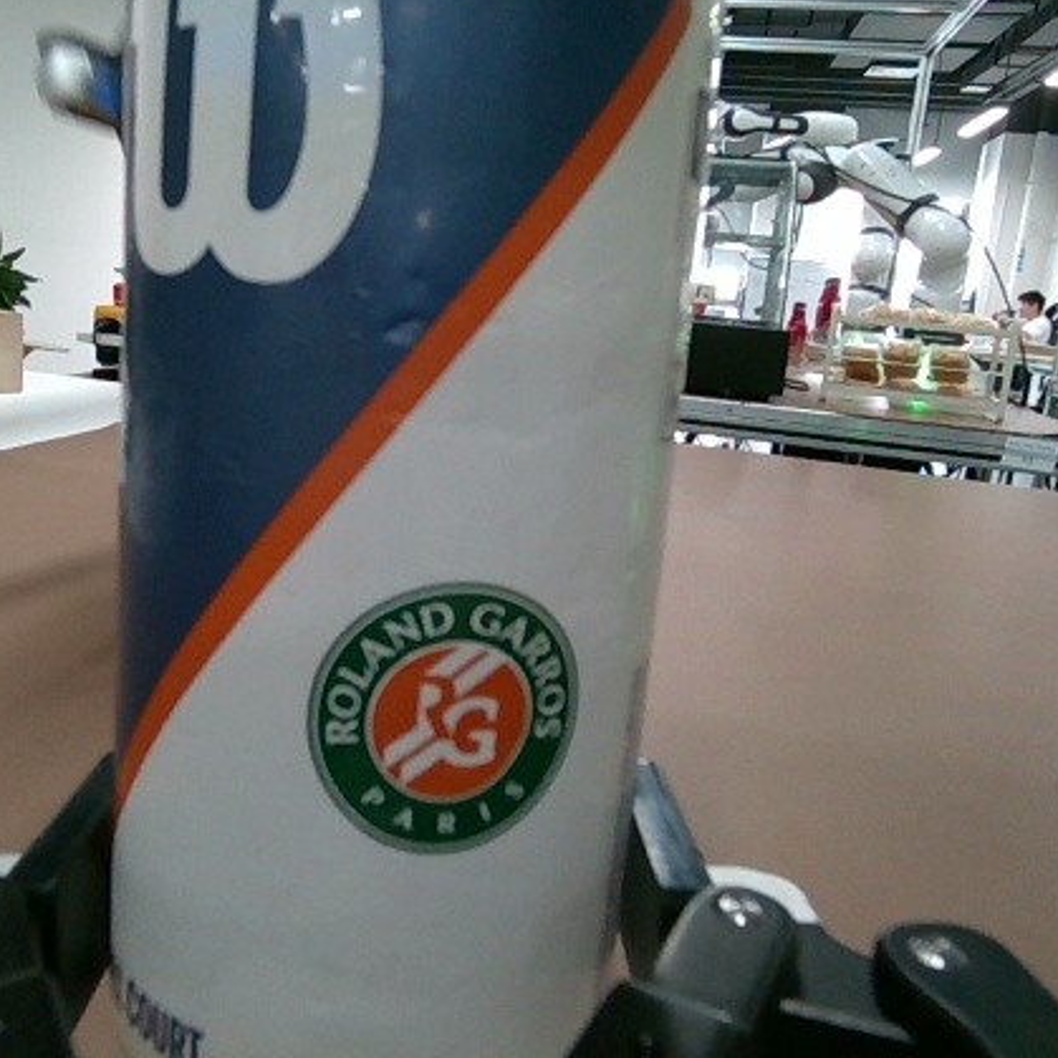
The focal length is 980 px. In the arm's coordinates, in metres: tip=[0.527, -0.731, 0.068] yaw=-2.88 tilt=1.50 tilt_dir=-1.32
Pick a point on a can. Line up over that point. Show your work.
Can: pixel (420, 61)
Going straight down, the gripper lands: below the image
Offset right in the image ≈ -0.001 m
Offset up in the image ≈ -0.060 m, ignoring height (the point only appears above the landing spot because of the viewpoint)
Image right, in the arm's axes = (cos(yaw), sin(yaw)) = (cos(-2.88), sin(-2.88)) = (-0.966, -0.259)
Image up, in the arm's axes = (-sin(yaw), cos(yaw)) = (0.259, -0.966)
Move = offset right × image right + offset up × image up = -0.001 × (-0.966, -0.259) + (-0.060) × (0.259, -0.966) = (-0.015, 0.058) m
New position = tip + move = (0.527, -0.731) + (-0.015, 0.058) = (0.512, -0.673) m
Length of the move = √((-0.015)² + 0.058²) = 0.060 m
Lined up before moving (within 0.02 m)? 0.060 ≥ 0.02, so no
